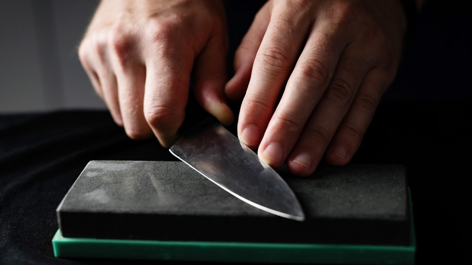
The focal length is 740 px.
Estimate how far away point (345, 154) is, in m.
0.429
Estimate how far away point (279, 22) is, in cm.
47.2
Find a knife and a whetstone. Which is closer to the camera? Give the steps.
Knife: at (233, 166), depth ≈ 41.4 cm
Whetstone: at (231, 216), depth ≈ 36.8 cm
Depths: 36.8 < 41.4
Closer: whetstone
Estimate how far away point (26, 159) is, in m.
0.514
